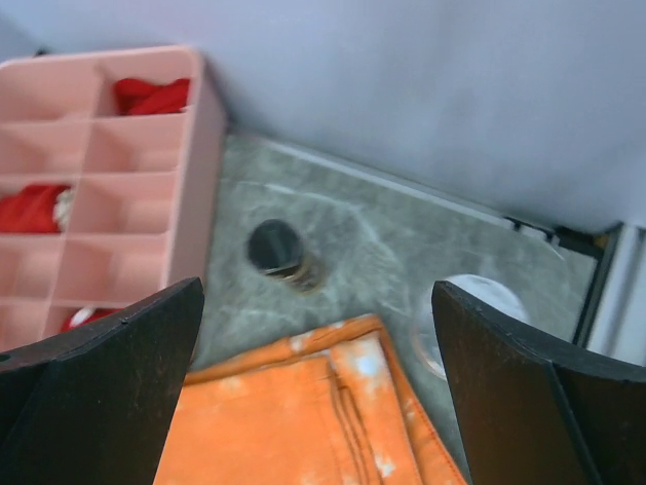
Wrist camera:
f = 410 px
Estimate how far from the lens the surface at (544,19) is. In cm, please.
Maybe 21.0 centimetres.

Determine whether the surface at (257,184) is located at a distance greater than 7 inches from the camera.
Yes.

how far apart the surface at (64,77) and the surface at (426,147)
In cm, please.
Looks like 37.1 centimetres.

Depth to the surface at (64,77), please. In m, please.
Roughly 0.411 metres.

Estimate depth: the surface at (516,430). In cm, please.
Roughly 8.2 centimetres from the viewpoint.

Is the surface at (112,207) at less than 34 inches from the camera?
Yes.

